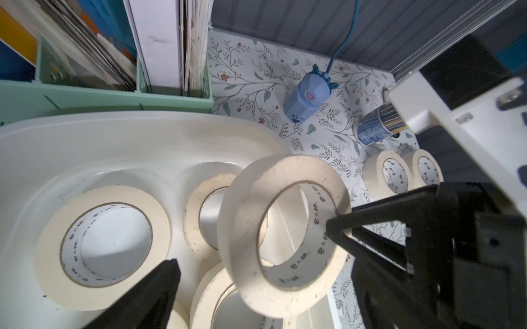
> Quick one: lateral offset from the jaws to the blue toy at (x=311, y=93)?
8.7 cm to the right
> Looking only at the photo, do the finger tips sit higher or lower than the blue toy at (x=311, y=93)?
lower
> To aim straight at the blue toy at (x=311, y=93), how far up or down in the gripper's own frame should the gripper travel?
4.6 cm up
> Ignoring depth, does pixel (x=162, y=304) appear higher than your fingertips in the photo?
no
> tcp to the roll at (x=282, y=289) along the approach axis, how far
about 1.9 cm
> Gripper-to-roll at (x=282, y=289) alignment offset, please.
1.4 cm to the right / 4.8 cm down
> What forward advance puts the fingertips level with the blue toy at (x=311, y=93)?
about 28.3 cm
